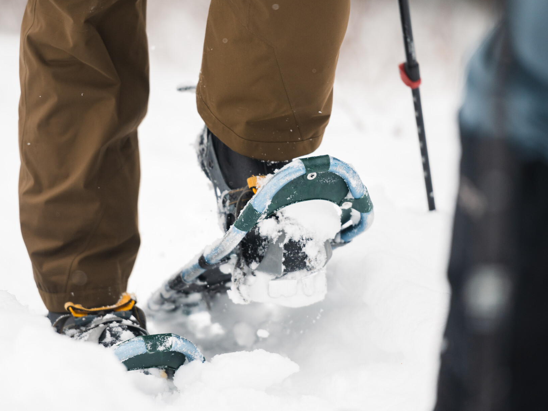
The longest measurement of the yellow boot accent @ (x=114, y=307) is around 5 inches.
